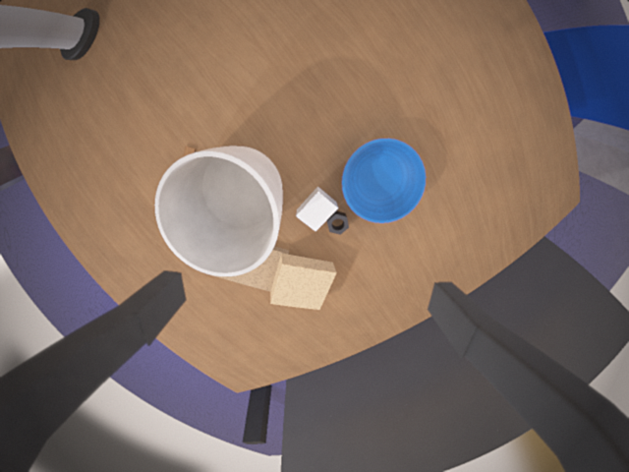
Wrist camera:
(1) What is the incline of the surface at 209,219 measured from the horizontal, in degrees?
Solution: 83°.
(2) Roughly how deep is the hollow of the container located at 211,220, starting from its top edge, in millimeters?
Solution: 95 mm.
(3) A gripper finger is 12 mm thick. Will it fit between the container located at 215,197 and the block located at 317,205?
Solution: Yes.
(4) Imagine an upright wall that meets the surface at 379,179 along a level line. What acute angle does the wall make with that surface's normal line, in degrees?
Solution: 0°.
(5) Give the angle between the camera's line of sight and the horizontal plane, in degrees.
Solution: 63°.
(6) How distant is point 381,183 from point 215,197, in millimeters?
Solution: 212 mm.
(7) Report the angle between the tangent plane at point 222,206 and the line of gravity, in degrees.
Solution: 90°.
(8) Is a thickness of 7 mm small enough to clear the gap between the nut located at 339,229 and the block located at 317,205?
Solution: No.
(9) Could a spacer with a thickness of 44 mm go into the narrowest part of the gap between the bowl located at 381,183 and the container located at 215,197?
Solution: Yes.
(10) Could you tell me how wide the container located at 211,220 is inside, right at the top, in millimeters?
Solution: 117 mm.
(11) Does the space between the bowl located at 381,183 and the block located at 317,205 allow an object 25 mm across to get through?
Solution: No.
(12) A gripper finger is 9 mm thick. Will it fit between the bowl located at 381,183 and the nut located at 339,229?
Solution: Yes.
